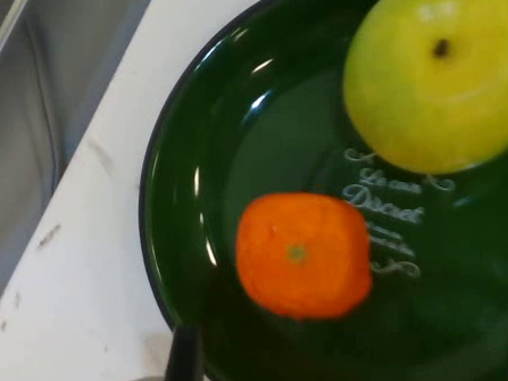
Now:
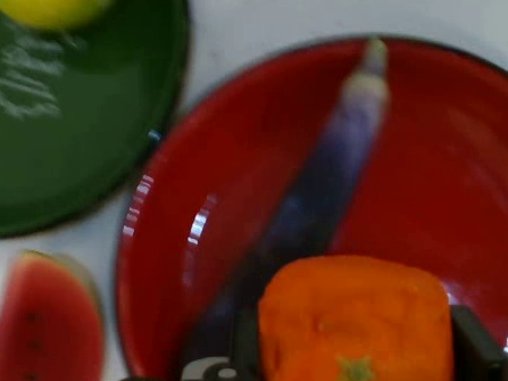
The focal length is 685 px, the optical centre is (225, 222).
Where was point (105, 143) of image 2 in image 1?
[491, 322]
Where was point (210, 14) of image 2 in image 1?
out of view
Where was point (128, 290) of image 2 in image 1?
out of view
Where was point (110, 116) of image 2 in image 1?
[498, 286]
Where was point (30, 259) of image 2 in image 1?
out of view
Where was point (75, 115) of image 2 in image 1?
[445, 280]
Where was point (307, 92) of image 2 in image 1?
out of view
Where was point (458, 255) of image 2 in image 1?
out of view
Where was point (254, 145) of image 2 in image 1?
out of view
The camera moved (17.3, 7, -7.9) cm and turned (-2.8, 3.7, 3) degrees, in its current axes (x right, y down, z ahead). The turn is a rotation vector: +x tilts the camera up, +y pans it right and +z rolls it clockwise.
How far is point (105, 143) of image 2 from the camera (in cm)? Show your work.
Same point in image 1: (491, 322)
Lens distortion: small
With the camera's turn undone = (491, 322) rotated by (2.8, -3.7, -3) degrees = (444, 274)
Shift in x = 444 - 105 = 339 px
Pixels from centre = 444 - 225 = 219 px
Depth = (focal length × move right - pixels from centre × move ahead) / shift = (685 × 17.3 - 219 × (-7.9)) / 339 = (11850.5 - (-1730.1)) / 339 = 13580.6 / 339 = 40.1 cm
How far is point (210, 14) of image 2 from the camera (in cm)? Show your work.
Same point in image 1: out of view, so can't triangulate
Depth by eye ≈ 40.6 cm
